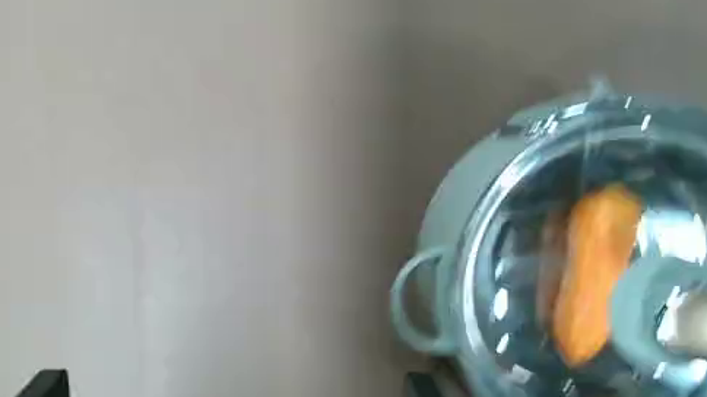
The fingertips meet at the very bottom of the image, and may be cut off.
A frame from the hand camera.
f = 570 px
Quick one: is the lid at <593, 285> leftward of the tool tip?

Nope.

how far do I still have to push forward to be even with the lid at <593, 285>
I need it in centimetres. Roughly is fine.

25 cm in the pointing direction.

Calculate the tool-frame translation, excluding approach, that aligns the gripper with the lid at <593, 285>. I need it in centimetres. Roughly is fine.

It's 24 cm to the right and 5 cm down.

